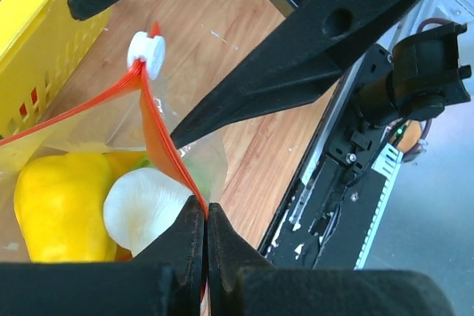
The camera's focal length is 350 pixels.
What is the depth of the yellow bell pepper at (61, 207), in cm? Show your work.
Actual size ≈ 6.1 cm
Endpoints: (14, 207), (102, 207)
Size in pixels = 102 - 14 = 88 px
Depth = focal length · actual size / size in pixels = 350 · 6.1 / 88 = 24.3 cm
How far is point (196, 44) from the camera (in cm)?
43.0
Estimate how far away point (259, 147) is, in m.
0.43
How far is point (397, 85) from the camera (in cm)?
38.4
